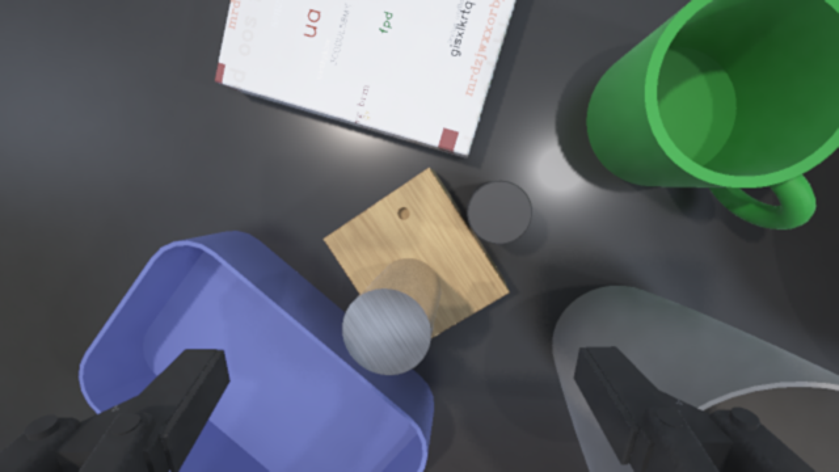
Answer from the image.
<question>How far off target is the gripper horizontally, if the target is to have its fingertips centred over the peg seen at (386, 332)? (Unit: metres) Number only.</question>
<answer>0.016</answer>
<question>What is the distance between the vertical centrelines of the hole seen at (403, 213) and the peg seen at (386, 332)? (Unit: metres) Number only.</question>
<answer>0.039</answer>
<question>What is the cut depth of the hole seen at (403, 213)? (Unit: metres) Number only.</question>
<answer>0.004</answer>
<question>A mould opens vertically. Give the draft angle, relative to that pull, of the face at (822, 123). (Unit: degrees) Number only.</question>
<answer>0</answer>
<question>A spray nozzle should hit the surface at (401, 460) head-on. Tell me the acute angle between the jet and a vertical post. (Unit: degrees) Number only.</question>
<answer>89</answer>
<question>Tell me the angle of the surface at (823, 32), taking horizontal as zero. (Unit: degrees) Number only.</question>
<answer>90</answer>
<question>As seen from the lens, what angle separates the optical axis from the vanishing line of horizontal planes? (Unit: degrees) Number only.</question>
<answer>80</answer>
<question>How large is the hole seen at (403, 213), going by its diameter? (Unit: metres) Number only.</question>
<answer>0.006</answer>
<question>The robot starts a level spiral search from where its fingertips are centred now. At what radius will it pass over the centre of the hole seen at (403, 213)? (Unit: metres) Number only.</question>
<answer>0.035</answer>
